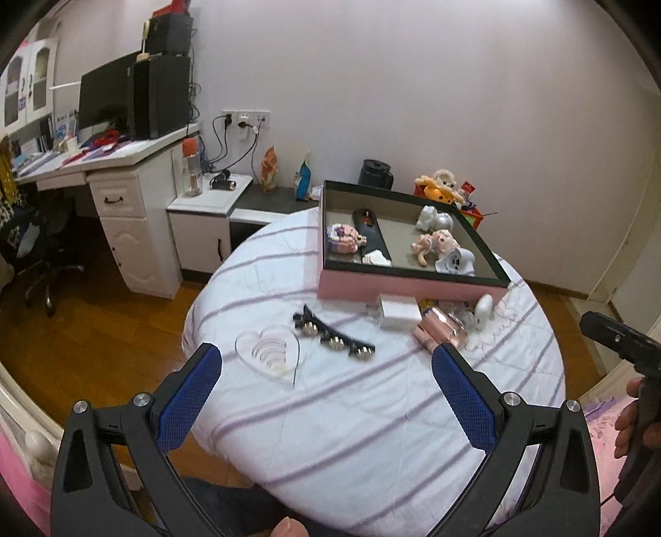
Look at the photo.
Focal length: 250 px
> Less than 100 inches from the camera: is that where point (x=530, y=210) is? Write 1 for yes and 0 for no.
1
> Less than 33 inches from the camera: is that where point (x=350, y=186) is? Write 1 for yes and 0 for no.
1
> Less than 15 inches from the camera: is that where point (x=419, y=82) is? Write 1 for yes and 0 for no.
0
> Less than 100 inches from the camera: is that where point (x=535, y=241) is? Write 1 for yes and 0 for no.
1
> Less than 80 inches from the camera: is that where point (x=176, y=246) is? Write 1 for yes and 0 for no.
1
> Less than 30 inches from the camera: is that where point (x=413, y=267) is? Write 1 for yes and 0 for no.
1
